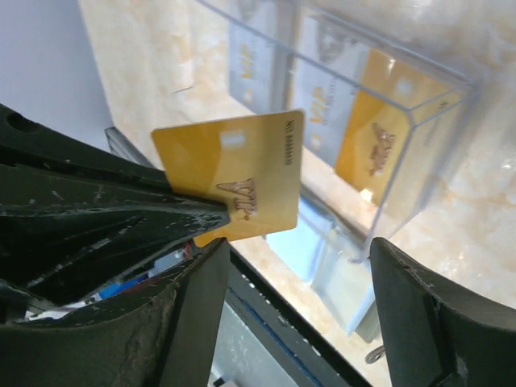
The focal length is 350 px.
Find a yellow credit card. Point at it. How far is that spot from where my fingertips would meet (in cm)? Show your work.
Where the fingertips would meet: at (299, 244), depth ≈ 14.9 cm
Yellow credit card: at (231, 159), depth ≈ 13.8 cm
Ahead = object depth - fingertip depth = 13.8 - 14.9 = -1.1 cm
Right of the fingertips ≈ -2.7 cm
Down from the fingertips ≈ -3.5 cm
Distance = √(ahead² + right² + down²) = √((-1.1)² + (-2.7)² + (-3.5)²) = 4.6 cm
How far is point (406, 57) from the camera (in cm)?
18.1
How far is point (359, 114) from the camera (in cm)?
20.2
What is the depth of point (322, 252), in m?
0.305
